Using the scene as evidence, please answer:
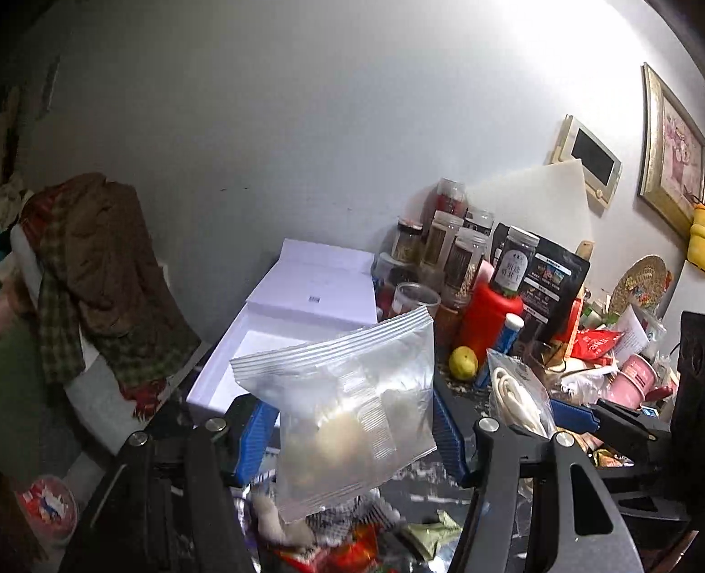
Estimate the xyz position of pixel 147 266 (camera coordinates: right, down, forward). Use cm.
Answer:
(-63.0, -6.7, 68.3)

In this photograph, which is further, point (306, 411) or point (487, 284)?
point (487, 284)

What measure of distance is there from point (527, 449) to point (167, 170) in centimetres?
93.3

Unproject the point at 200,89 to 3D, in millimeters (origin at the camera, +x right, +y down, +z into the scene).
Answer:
(-414, -551, 538)

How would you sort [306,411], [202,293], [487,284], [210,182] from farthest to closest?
[202,293] > [210,182] > [487,284] > [306,411]

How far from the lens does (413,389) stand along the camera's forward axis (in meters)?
0.100

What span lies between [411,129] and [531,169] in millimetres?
300

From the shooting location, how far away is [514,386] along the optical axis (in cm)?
13.2

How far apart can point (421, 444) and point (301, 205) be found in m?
0.628

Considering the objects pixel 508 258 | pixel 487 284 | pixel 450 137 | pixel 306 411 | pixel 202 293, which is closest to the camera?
pixel 306 411

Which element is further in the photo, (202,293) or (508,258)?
(202,293)

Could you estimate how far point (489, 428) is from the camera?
0.070m

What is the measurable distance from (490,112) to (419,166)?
0.749 ft

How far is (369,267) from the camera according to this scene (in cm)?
66.0

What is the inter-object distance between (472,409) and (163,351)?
2.789 feet

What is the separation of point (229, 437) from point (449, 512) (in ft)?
1.011

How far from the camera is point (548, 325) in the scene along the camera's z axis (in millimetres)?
430

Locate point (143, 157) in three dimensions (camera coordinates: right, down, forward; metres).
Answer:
(-0.664, -0.424, 0.632)

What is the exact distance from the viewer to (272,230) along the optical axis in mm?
686

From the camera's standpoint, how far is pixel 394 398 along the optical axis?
0.097 metres

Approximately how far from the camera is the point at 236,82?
52.9 centimetres

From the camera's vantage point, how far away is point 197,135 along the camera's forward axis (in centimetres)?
59.7

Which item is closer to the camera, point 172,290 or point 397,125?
point 397,125
